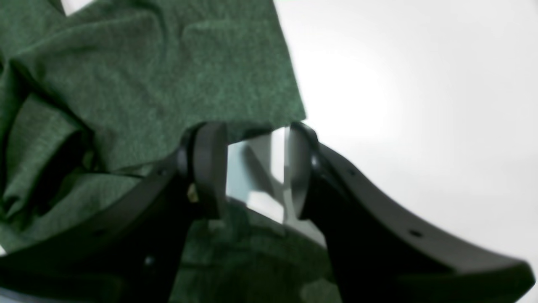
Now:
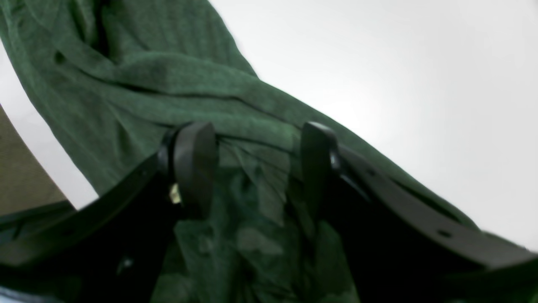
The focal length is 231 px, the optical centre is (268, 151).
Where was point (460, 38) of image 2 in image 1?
[453, 129]
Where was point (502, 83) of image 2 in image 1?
[507, 183]
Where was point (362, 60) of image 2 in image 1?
hidden
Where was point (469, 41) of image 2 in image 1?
[465, 132]
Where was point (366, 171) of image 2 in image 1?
on the gripper
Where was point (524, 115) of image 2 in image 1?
[533, 219]
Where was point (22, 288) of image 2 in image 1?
on the gripper
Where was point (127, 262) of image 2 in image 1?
on the gripper
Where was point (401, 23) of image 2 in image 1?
[376, 115]
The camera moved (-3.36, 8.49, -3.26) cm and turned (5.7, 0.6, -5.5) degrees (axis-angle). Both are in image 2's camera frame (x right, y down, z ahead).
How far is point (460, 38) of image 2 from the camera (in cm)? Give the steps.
Match in image 1: (453, 129)
Lens distortion: small
Corrected for the turn = (453, 129) rotated by (-5.7, -0.6, 5.5) degrees = (449, 170)
Shift in y = 170 - 38 = 132 px
Pixels from centre = 170 - 151 = 19 px
Depth = (focal length * move down - pixels from centre * move ahead) / shift = (231 * 8.49 - 19 * (-3.26)) / 132 = (1961.19 - (-61.94)) / 132 = 2023.13 / 132 = 15.3 cm
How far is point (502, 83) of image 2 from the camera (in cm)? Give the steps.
Match in image 1: (507, 183)
Lens distortion: small
Corrected for the turn = (507, 183) rotated by (-5.7, -0.6, 5.5) degrees = (502, 229)
Shift in y = 229 - 83 = 146 px
Pixels from centre = 229 - 151 = 78 px
Depth = (focal length * move down - pixels from centre * move ahead) / shift = (231 * 8.49 - 78 * (-3.26)) / 146 = (1961.19 - (-254.28)) / 146 = 2215.47 / 146 = 15.2 cm
